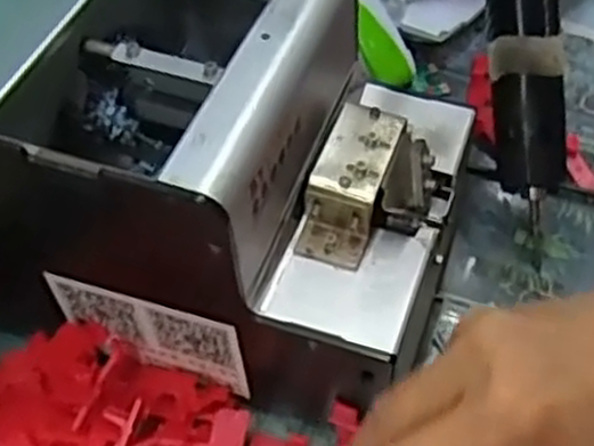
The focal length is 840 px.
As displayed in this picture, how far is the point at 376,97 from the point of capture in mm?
371

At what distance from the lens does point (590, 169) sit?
424 mm

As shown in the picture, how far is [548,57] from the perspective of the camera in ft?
1.213

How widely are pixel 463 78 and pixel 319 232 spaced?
0.198 metres

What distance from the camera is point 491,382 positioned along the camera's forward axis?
24.8 cm

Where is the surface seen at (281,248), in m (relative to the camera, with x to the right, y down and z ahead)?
(-0.005, 0.009, 0.322)

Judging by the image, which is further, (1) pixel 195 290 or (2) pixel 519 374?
(1) pixel 195 290

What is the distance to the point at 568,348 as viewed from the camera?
25.3 centimetres

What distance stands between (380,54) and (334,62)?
106 mm

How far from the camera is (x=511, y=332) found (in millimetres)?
254

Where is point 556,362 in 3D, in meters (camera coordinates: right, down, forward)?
(0.078, 0.042, 0.251)

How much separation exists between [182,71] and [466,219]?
181 mm

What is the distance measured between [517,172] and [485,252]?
4.5 cm

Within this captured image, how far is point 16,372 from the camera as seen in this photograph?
35.9cm

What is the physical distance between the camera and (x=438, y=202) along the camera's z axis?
1.120 ft

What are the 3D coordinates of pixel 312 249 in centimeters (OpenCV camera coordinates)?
(0.7, 0.9, 32.1)

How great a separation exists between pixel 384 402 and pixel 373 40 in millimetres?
241

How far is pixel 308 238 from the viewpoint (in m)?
0.323
